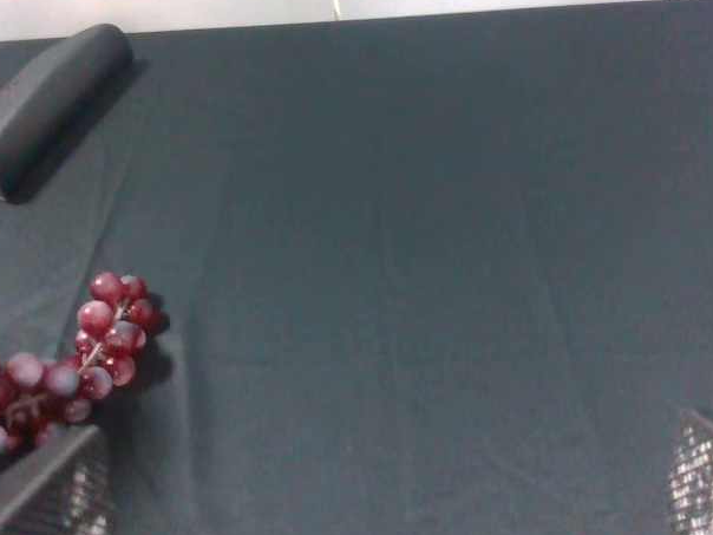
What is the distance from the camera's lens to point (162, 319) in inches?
17.87

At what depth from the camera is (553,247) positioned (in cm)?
46.2

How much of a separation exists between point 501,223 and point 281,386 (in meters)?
0.185

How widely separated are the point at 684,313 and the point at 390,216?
194 mm

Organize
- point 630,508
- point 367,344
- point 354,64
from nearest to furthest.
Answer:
point 630,508, point 367,344, point 354,64

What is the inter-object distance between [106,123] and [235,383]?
297mm

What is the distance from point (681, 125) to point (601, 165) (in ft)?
0.246

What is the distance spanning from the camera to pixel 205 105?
60.5 centimetres

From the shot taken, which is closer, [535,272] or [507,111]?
[535,272]

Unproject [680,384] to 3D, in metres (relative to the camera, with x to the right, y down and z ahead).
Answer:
(0.175, 0.063, 0.389)

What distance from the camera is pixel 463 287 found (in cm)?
44.8

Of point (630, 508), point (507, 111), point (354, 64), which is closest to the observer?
point (630, 508)

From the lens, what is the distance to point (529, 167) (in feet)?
1.691

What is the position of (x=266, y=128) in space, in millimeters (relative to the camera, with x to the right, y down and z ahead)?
(-73, -113, 576)

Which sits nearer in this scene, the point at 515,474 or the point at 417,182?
the point at 515,474

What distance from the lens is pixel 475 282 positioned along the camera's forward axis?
0.449m

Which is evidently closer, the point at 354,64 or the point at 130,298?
the point at 130,298

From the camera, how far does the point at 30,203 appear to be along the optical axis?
1.775ft

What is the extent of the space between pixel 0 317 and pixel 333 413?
0.236m

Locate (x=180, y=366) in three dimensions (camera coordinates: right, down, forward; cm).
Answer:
(-10.6, 6.0, 42.8)

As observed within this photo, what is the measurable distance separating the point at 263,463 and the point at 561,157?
0.996 feet

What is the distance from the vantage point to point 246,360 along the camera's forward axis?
0.426 metres

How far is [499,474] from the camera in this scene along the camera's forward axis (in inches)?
14.35
